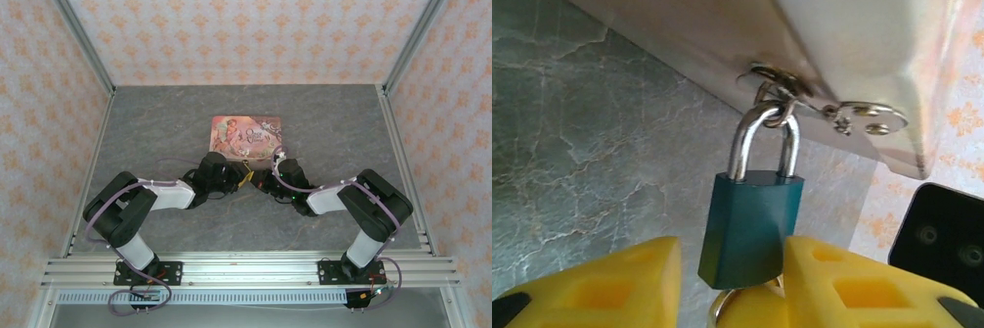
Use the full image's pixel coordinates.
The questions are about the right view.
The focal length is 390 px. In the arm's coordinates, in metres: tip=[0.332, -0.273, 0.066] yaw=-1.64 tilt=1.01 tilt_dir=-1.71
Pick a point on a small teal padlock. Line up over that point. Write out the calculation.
Small teal padlock: at (751, 227)
Spot straight below the gripper: (586, 180)
Error right in the picture ~ 0.000 m
Error up in the picture ~ 0.012 m, after correcting for the viewing angle (in raw pixels, the point is below the landing spot)
Picture right, in the arm's axes = (cos(yaw), sin(yaw)) = (cos(-1.64), sin(-1.64)) = (-0.069, -0.998)
Picture up, in the arm's axes = (-sin(yaw), cos(yaw)) = (0.998, -0.069)
Move = error right * picture right + error up * picture up = 0.000 * (-0.069, -0.998) + 0.012 * (0.998, -0.069) = (0.012, -0.001) m
New position = tip + move = (0.332, -0.273) + (0.012, -0.001) = (0.344, -0.274) m
Length of the move = sqrt(0.012**2 + (-0.001)**2) = 0.012 m
Lined up before moving (within 0.02 m)? 0.012 < 0.02, so yes
